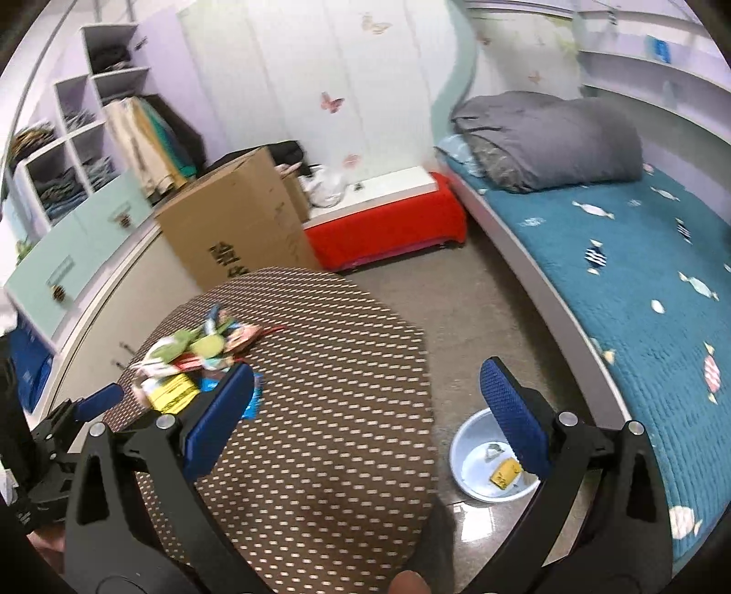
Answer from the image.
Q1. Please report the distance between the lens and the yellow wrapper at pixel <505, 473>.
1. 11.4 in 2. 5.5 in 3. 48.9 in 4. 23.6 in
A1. 4

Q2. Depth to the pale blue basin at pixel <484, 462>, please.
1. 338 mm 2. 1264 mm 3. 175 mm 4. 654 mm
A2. 4

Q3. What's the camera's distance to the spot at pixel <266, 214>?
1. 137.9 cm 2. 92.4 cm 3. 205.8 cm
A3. 2

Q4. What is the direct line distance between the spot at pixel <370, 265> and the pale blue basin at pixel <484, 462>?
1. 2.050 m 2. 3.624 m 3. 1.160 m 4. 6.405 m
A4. 3

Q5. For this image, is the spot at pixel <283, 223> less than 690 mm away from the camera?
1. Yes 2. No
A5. 2

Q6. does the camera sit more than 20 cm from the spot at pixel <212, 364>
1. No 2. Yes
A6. 2

